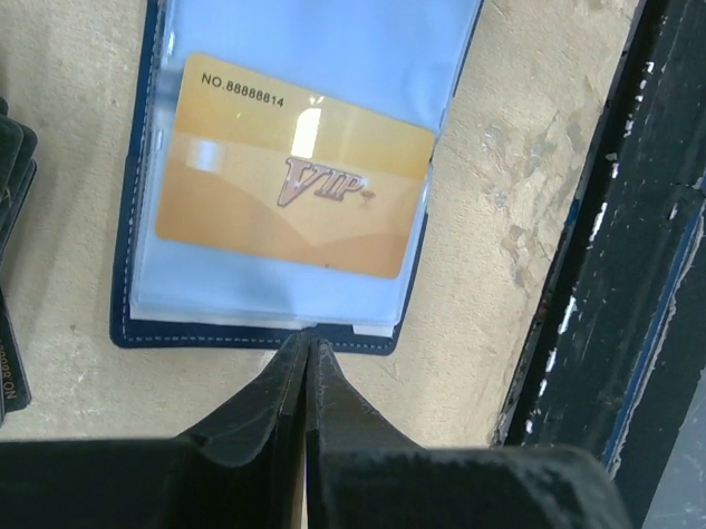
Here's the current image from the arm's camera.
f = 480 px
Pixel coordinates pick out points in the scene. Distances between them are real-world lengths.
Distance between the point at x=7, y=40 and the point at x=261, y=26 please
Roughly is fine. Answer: 3 inches
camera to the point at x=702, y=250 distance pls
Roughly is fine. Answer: 10 inches
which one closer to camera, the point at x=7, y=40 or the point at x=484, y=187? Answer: The point at x=7, y=40
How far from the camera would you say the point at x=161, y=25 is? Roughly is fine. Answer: 5 inches
